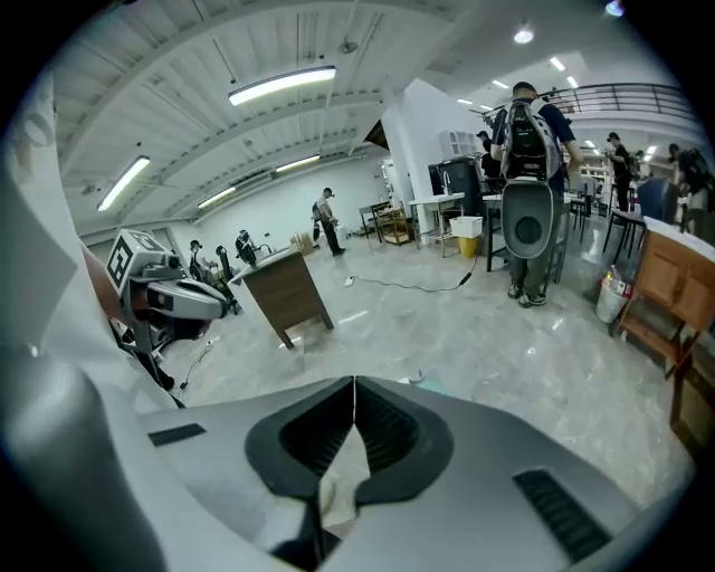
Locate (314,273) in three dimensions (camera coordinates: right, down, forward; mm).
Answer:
(-805, -407, 3150)

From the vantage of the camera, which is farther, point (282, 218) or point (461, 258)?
point (282, 218)

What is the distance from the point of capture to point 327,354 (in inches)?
49.12

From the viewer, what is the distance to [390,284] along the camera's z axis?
192.8 centimetres

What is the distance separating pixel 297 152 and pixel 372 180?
2.614 meters

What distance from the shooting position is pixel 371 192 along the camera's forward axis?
16.734 feet

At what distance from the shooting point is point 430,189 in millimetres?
2375

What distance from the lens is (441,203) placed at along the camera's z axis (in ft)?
6.253

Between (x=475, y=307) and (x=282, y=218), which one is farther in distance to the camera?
(x=282, y=218)

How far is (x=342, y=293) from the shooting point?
6.792ft

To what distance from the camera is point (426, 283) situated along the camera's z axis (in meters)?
1.721

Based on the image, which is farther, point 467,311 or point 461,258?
point 461,258

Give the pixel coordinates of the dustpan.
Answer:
(416, 380)

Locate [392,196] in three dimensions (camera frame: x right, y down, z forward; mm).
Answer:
(1208, -3322, 5164)

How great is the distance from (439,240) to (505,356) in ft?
8.038

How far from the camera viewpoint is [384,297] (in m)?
1.711

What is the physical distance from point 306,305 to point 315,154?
4613mm

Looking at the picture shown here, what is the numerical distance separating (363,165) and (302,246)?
3.294 m
